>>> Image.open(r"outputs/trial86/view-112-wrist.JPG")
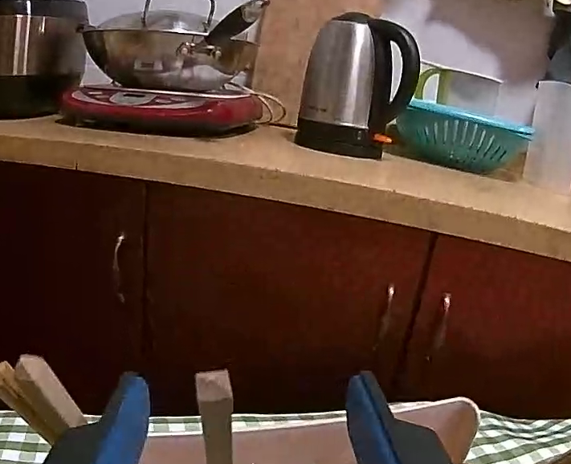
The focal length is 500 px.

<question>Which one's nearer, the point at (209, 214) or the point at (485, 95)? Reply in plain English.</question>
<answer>the point at (209, 214)</answer>
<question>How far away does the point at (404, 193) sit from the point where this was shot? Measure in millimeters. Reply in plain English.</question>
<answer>Depth: 565 mm.</answer>
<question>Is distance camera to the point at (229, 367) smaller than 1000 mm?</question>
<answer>Yep.</answer>
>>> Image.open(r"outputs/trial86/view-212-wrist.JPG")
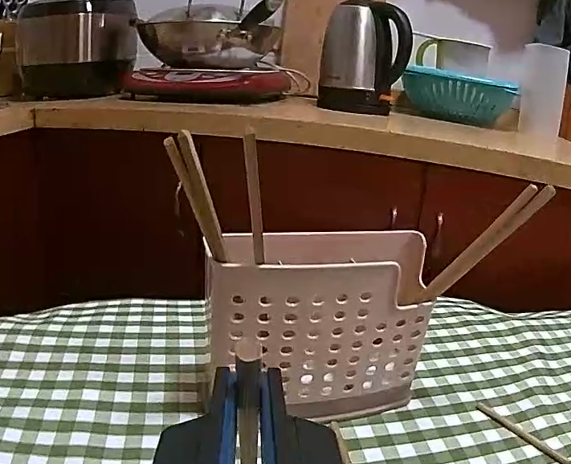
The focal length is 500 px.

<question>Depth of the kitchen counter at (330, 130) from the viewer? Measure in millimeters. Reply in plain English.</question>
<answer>Roughly 748 mm.</answer>
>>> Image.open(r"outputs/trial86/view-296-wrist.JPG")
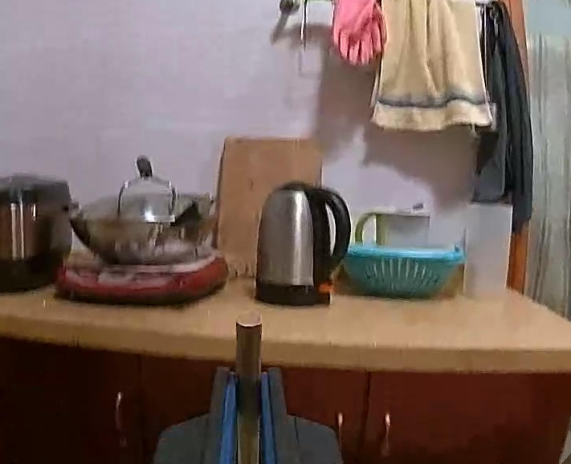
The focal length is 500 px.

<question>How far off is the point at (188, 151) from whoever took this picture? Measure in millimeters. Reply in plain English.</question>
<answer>It's roughly 1298 mm from the lens.</answer>
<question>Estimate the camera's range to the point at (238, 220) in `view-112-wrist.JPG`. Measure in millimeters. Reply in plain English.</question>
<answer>About 612 mm.</answer>
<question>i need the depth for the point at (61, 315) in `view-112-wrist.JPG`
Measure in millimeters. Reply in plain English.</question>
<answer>About 695 mm.</answer>
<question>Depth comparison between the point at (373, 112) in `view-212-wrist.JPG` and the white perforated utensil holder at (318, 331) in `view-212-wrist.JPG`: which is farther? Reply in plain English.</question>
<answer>The more distant is the point at (373, 112) in `view-212-wrist.JPG`.</answer>
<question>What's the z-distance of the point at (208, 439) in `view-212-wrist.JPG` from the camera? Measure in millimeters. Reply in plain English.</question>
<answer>Maybe 90 mm.</answer>
